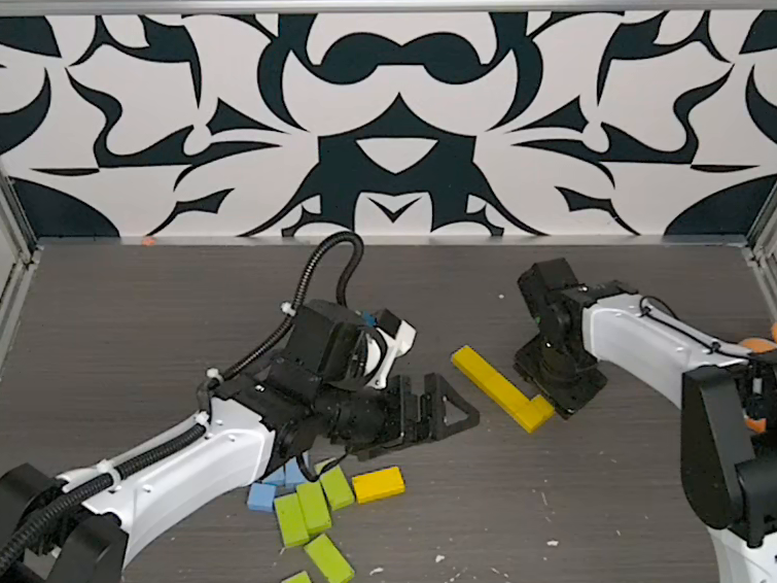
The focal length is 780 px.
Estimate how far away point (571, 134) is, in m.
1.129
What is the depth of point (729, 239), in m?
1.275
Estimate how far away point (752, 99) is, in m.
1.081
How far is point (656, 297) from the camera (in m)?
0.778
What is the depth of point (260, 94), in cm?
107.5
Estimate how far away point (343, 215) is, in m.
1.240
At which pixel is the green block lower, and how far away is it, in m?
(322, 552), 0.902 m
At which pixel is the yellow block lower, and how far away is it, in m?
(368, 487), 0.957 m
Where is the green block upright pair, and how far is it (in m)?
(301, 515), 0.931 m
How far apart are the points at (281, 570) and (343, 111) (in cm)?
61.8
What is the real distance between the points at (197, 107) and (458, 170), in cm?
39.1
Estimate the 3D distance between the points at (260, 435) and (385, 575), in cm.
36.8
